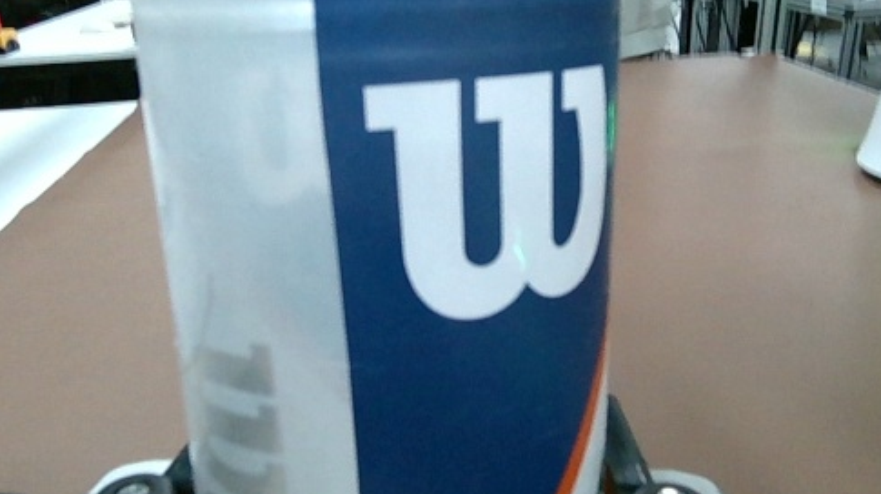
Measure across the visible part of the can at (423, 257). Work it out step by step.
True span ≈ 6.2 cm
Edges: (166, 257), (607, 257)
Span in the image = 607 − 166 = 441 px
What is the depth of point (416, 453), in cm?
9.1
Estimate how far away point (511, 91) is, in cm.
8.5
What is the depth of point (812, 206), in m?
0.714
